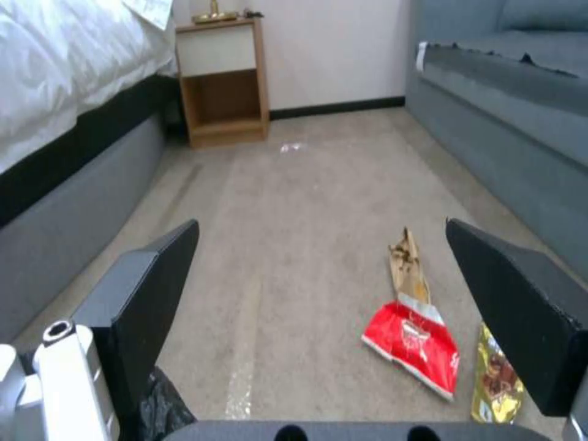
what is distance of point x=141, y=129 to the camera
Answer:
Approximately 123.1 cm
Depth of point x=67, y=261 from the viewer?
Answer:
Approximately 79.2 cm
Depth comparison between point x=222, y=362 and point x=80, y=73: which is farther?
Answer:
Point x=80, y=73
